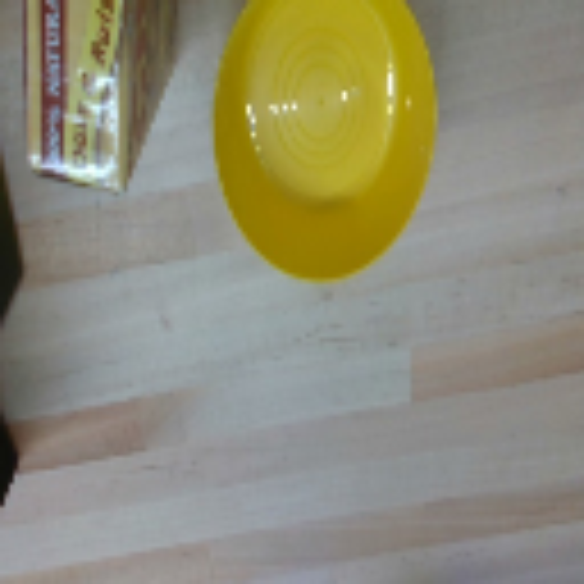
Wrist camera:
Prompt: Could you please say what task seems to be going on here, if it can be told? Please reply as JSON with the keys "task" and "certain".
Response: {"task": "possibly tabletop handling of household items, but no action is visible", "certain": false}

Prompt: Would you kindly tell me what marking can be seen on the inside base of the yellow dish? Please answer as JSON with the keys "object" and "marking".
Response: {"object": "yellow dish", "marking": "concentric rings"}

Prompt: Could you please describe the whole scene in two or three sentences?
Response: A shiny yellow dish sits on a pale wooden surface near the top of the view, with a printed box to its left. Dark shapes are partly visible along the left edge, and the lower part of the surface is clear.

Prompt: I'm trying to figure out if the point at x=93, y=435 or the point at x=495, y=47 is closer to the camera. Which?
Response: the point at x=495, y=47

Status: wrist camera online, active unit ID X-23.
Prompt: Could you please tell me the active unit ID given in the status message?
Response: The active unit ID is X-23.

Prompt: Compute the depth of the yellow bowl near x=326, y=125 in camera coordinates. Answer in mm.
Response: 360 mm

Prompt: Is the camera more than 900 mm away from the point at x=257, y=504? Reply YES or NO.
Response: NO

